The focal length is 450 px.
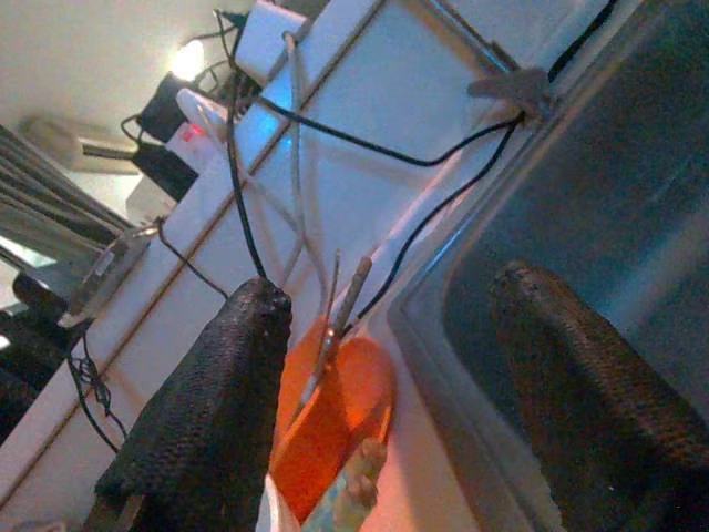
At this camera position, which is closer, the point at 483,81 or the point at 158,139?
the point at 483,81

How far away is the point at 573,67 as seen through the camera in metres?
0.462

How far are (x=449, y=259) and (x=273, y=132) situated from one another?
0.753ft

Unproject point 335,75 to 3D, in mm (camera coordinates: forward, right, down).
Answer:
(479, -25, -207)

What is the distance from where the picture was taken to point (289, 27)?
427mm

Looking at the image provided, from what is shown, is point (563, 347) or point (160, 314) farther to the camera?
point (160, 314)

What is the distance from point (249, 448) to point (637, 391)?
0.190 feet

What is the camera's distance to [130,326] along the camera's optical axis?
507 mm

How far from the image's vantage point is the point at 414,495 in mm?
237

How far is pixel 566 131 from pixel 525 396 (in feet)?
1.295

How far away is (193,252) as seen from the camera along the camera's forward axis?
0.496 meters

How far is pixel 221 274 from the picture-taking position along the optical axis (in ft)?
1.657

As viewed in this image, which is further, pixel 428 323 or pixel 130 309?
pixel 130 309

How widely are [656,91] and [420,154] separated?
0.229 meters

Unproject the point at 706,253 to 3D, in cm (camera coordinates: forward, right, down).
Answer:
(39.9, 31.7, -1.3)

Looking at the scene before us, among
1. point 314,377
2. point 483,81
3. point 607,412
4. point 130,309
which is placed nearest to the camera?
point 607,412

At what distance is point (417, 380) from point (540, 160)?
242 millimetres

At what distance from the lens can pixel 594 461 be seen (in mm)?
65

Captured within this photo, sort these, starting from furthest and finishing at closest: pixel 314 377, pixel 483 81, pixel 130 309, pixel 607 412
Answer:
pixel 130 309, pixel 483 81, pixel 314 377, pixel 607 412

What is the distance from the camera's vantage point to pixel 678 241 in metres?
0.417

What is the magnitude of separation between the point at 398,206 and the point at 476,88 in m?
0.157

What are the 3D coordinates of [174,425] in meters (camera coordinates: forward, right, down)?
(0.062, -0.026, 0.022)

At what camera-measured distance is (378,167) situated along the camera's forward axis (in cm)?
50.6
